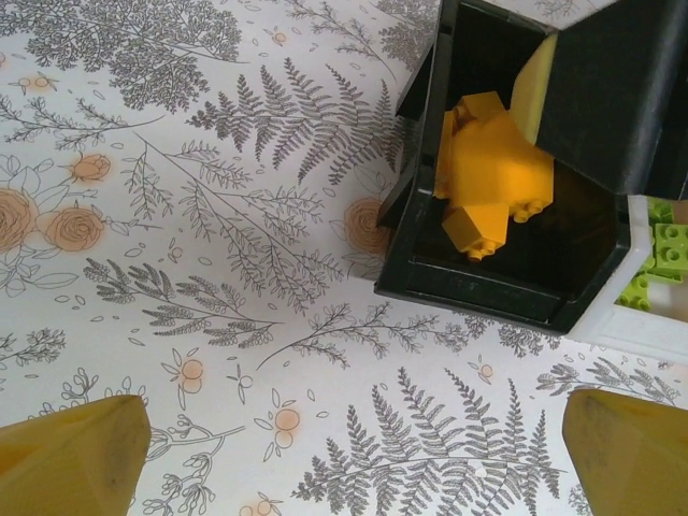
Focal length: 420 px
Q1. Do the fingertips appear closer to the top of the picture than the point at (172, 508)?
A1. Yes.

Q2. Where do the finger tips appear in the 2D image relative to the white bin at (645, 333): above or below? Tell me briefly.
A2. The finger tips appear below the white bin at (645, 333) in the 2D image.

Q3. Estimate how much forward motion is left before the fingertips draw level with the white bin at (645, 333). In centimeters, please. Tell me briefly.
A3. 13.4 cm ahead.

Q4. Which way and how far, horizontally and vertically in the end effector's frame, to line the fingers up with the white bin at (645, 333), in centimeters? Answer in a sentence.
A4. The gripper should go 17.5 cm right and 7.6 cm down.

